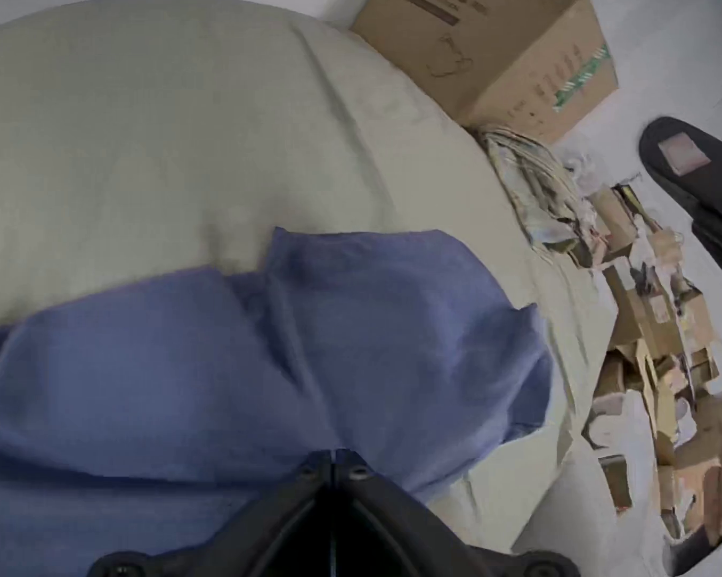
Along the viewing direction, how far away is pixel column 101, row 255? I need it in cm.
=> Roughly 11.9 centimeters.
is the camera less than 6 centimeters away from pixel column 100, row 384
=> No.
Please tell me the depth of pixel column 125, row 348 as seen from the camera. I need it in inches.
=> Roughly 4.1 inches.
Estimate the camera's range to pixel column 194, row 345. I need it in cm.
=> Roughly 12.1 centimeters.
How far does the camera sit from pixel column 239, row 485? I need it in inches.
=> Roughly 4.1 inches.
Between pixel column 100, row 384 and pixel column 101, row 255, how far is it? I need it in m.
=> Roughly 0.070 meters.
